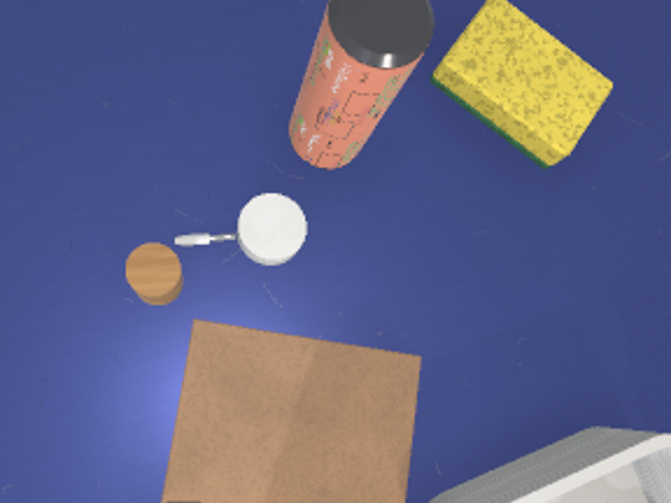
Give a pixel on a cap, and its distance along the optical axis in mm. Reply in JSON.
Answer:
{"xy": [271, 229], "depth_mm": 365}

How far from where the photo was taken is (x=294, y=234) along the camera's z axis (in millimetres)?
367

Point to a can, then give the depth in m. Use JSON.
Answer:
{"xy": [359, 64], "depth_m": 0.278}

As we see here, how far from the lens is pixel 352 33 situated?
0.274 metres

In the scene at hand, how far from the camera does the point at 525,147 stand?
1.428 ft

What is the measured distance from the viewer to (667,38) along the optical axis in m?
0.497

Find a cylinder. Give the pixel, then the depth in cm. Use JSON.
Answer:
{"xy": [154, 273], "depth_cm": 31.9}

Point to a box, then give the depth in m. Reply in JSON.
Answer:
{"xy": [294, 448], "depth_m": 0.323}

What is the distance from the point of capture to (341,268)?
386mm

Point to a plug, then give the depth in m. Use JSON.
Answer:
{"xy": [201, 238], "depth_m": 0.362}

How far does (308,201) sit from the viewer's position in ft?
1.288

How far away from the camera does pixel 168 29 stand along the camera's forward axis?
1.309 feet

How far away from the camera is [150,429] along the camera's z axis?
0.332 m
